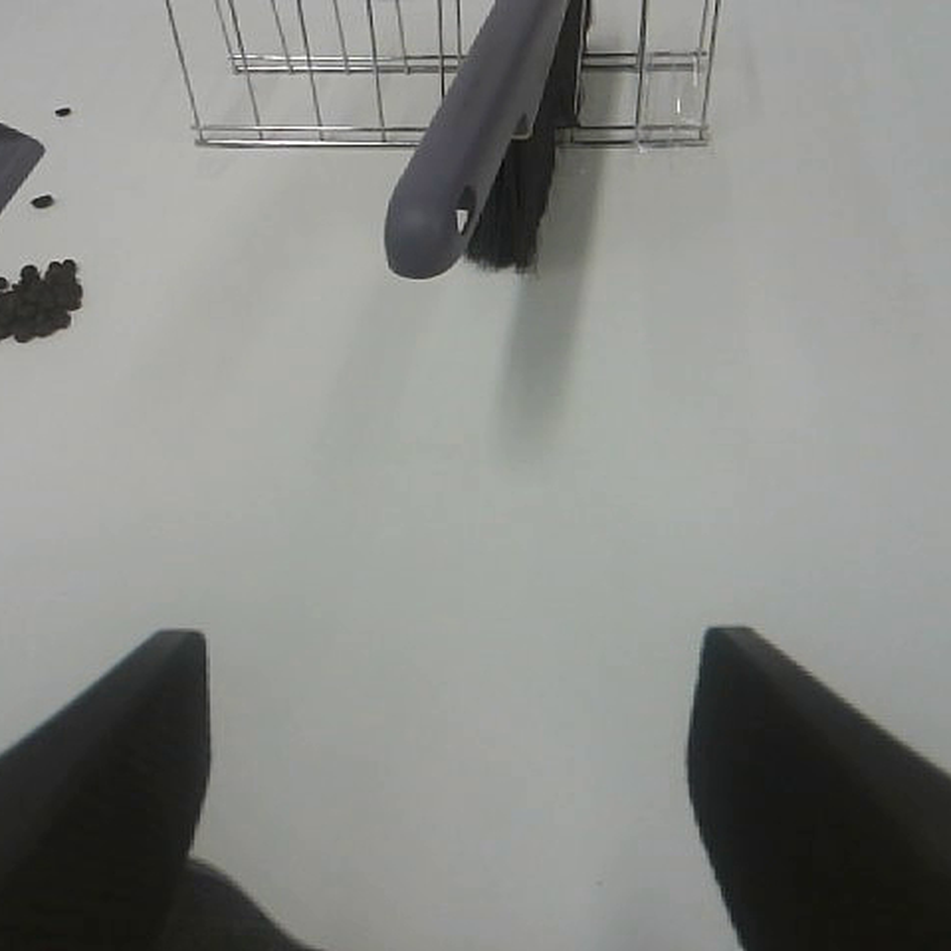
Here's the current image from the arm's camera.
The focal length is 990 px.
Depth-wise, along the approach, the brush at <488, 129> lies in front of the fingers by 0.278 metres.
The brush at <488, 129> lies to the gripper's right.
